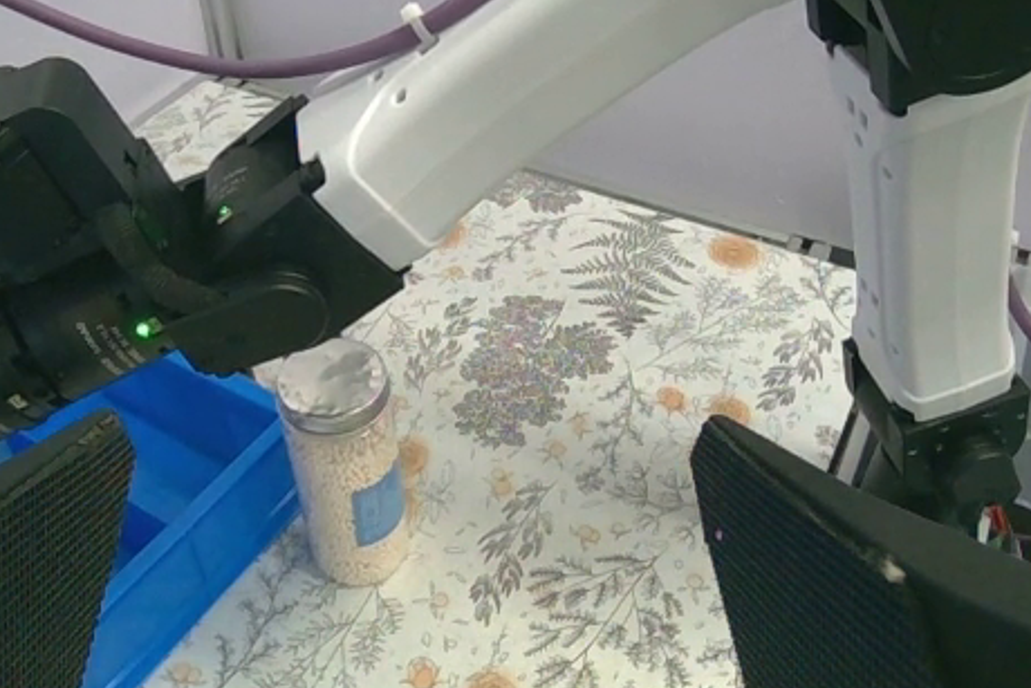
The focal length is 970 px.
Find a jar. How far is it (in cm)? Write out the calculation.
Location: (335, 379)
Opposite edges: (294, 470), (396, 455)
Size in pixels = √((396 − 294)² + (470 − 455)²) = 103 px
Real size ≈ 5.4 cm
Distance from the camera = focal length × real size ÷ size in pixels = 970 × 5.4 ÷ 103 = 50.9 cm
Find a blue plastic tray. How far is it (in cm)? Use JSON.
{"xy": [209, 498], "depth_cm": 52.1}
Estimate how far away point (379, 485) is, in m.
0.515
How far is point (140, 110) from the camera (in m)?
1.017
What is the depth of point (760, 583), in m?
0.120
